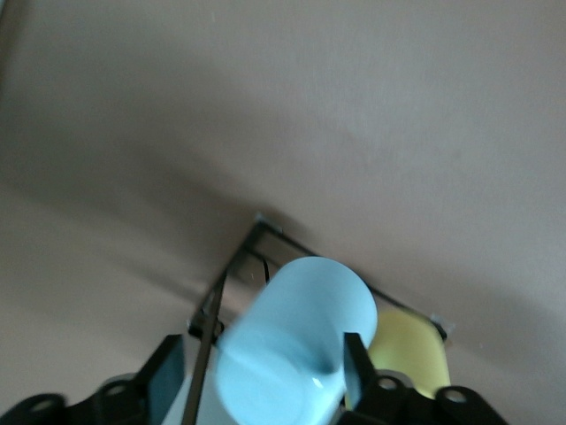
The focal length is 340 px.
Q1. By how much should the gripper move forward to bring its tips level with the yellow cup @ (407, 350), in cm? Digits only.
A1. 11.2

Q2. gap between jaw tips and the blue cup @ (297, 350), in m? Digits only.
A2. 0.016

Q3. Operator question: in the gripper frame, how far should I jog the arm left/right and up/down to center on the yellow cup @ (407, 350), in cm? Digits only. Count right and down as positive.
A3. (11.0, 5.8)

